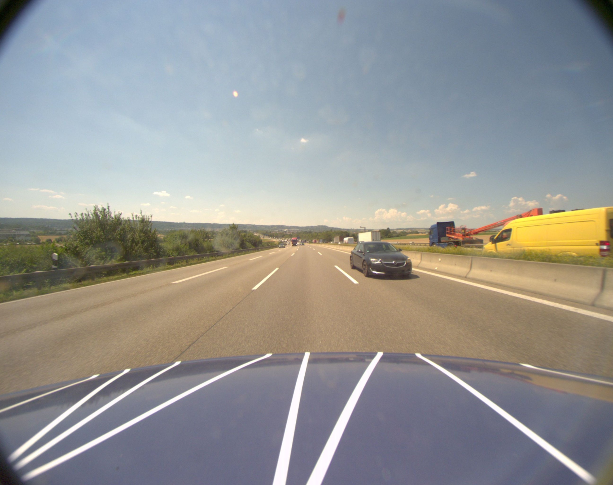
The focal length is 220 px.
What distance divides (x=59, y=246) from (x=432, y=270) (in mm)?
20492

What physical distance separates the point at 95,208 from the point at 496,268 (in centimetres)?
2301

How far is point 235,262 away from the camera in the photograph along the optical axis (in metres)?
19.4

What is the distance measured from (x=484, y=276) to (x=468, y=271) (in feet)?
2.67

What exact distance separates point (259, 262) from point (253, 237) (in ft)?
134

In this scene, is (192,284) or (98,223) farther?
(98,223)

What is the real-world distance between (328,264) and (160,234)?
15781 millimetres

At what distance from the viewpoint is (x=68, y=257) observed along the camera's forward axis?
12.7 meters

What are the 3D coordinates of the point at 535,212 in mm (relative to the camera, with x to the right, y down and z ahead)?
(19094, -2745, 18081)

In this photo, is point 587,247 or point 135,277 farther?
point 135,277

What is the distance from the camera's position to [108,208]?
16.4 m

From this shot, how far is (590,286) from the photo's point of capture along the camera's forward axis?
4.60m

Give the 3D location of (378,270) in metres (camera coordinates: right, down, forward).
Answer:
(3.85, 1.38, 11.65)

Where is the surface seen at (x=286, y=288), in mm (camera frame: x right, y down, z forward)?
(-792, 1588, 7909)

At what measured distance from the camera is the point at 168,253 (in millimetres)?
20175

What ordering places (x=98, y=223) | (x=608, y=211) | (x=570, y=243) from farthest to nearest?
(x=98, y=223) > (x=570, y=243) > (x=608, y=211)

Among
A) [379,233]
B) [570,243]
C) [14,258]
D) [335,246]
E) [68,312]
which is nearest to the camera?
[68,312]

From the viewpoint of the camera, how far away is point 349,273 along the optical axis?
11095mm

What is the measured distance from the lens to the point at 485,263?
290 inches

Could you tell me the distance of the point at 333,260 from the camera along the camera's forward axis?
1832 centimetres

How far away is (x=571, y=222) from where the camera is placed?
870 cm

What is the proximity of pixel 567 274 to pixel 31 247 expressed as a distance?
2046cm
